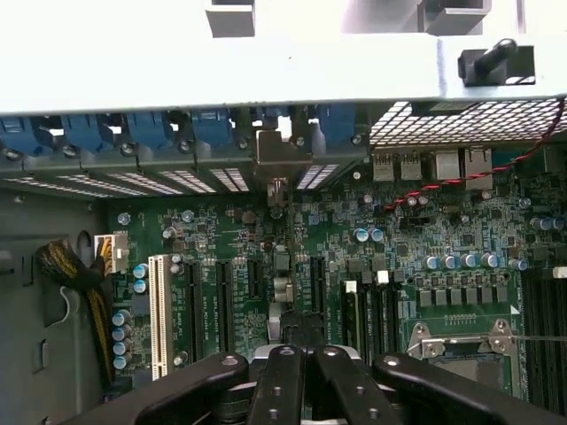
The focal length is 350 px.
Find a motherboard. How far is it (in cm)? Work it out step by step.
Location: (418, 279)
Endpoints: (125, 271), (522, 283)
Apparent size = sqrt((522 - 125)**2 + (283 - 271)**2) = 397 px
Physical size ~ 26.6 cm
Depth = focal length * physical size / apparent size = 350 * 26.6 / 397 = 23.5 cm
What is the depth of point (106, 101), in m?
0.08
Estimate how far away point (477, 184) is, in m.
0.21
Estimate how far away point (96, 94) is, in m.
0.08
